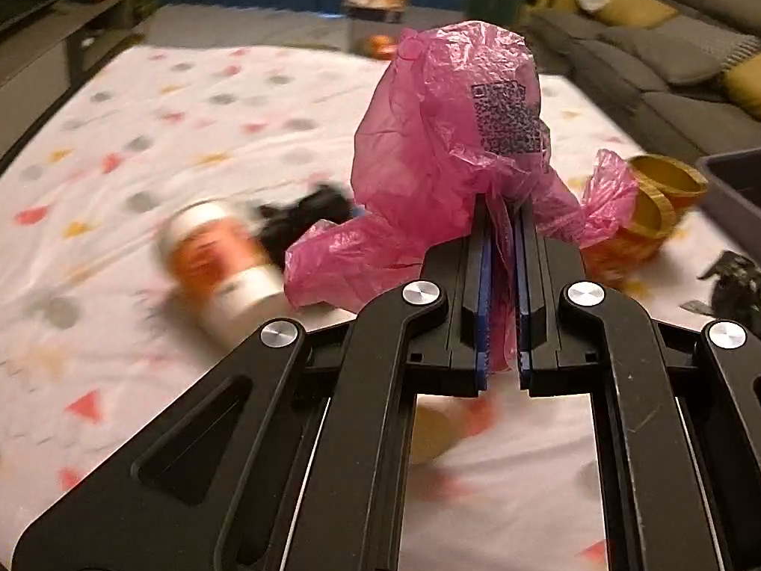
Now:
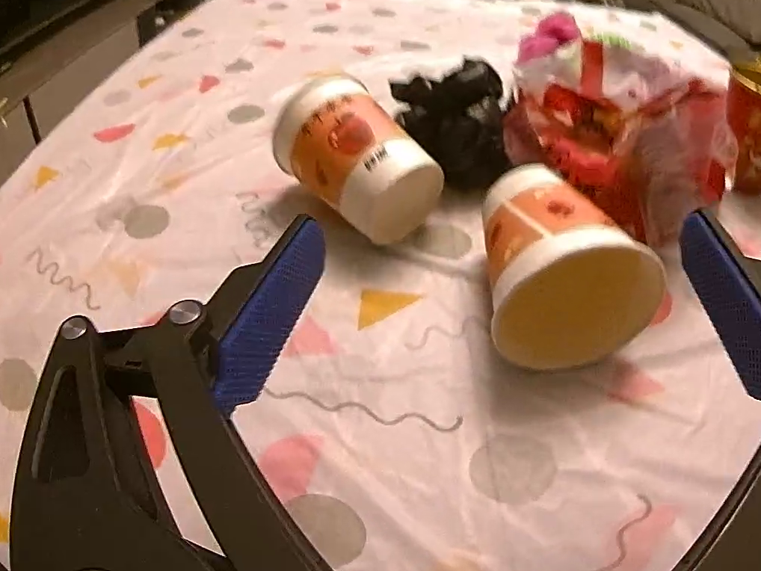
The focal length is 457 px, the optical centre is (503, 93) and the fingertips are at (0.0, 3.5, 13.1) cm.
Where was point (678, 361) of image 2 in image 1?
[495, 469]
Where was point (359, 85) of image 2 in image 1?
[226, 203]
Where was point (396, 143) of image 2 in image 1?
[249, 273]
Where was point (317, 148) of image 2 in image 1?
[184, 271]
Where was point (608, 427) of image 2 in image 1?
[419, 520]
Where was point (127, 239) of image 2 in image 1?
[49, 329]
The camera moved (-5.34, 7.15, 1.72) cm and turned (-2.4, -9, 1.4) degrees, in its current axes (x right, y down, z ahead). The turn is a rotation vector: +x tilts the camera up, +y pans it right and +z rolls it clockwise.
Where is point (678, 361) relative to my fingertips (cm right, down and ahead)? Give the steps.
Same point in image 1: (495, 469)
Lens distortion: too large to triangulate
Depth by eye ~ 17.6 cm
Right of the camera ~ 8.2 cm
Down from the camera ~ 12.6 cm
From the fingertips = (right, down, depth) - fingertips = (8.2, 12.6, 17.6) - (0.0, 3.5, 13.1) = (8.2, 9.1, 4.5) cm
Would the fingertips close on that exact spot? no
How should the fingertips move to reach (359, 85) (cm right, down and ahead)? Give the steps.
Same point in image 1: (226, 203)
Lens distortion: too large to triangulate
Depth by eye ~ 25.4 cm
Right of the camera ~ -8.2 cm
Down from the camera ~ -0.5 cm
From the fingertips = (right, down, depth) - fingertips = (-8.2, -0.5, 25.4) - (0.0, 3.5, 13.1) = (-8.2, -4.0, 12.3) cm
Would the fingertips close on that exact spot? no
